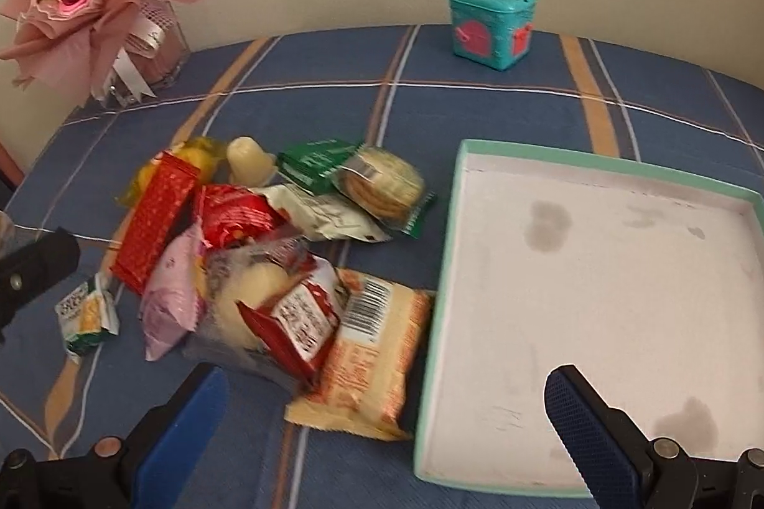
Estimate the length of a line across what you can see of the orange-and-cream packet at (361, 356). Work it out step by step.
True size ≈ 8.6 cm
Edges: (344, 431), (379, 278)
Size in pixels = √((379 − 344)² + (431 − 278)²) = 157 px
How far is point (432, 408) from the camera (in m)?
0.20
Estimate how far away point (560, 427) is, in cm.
9.1
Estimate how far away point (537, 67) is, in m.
0.37
